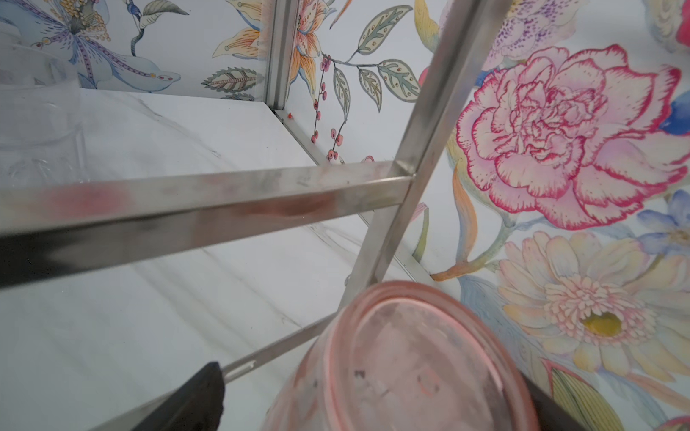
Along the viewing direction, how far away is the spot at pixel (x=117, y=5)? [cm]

39.3 cm

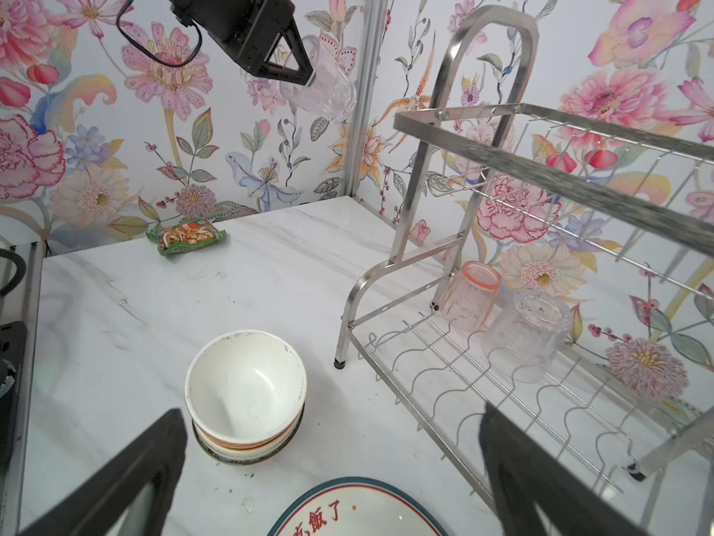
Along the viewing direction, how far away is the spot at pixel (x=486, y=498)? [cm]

29.1 cm

